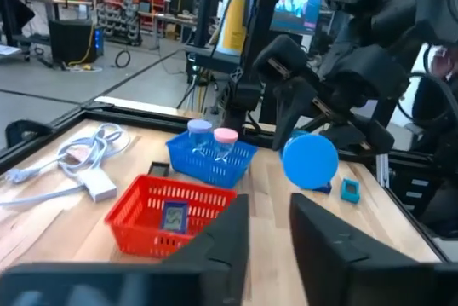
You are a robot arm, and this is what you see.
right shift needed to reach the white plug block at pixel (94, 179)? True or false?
false

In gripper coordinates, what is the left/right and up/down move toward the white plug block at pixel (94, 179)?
left by 25.6cm, down by 13.2cm

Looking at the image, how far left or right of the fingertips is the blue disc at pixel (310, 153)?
right by 4.0cm

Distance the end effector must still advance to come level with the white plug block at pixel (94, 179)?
30.8cm

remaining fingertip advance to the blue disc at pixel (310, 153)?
11.0cm

